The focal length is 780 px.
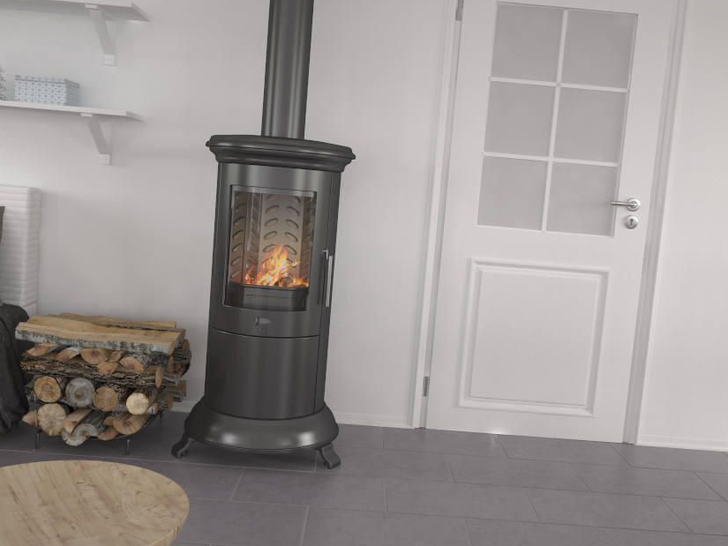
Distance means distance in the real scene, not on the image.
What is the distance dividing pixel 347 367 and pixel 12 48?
76.1 inches

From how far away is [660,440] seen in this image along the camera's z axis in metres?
3.44

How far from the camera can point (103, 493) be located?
1.40 m

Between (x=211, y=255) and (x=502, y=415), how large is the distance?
1448 mm

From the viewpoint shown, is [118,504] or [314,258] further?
[314,258]

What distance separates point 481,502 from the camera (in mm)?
2671

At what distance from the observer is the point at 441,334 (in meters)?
3.41

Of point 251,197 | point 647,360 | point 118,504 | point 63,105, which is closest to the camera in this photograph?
point 118,504

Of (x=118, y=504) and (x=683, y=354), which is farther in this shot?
(x=683, y=354)

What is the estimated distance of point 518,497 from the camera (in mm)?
2734

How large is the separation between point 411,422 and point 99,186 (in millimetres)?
1676

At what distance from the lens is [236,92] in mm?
3290

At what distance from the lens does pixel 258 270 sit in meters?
2.77

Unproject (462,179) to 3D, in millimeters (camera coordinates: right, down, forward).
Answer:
(423, -400, 3331)

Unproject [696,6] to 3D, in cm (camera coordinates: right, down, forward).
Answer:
(140, -112, 324)

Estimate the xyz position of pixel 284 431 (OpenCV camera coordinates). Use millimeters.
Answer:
(-284, 569, 2818)

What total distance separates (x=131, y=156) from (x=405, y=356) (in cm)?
144

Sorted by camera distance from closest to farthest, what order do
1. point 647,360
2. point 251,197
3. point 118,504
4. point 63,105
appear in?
1. point 118,504
2. point 251,197
3. point 63,105
4. point 647,360

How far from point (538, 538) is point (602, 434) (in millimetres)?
1158

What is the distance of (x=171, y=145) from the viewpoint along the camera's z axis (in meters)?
3.32

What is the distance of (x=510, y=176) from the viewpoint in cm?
335

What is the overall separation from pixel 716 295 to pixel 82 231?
275cm

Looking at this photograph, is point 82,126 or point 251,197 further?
point 82,126
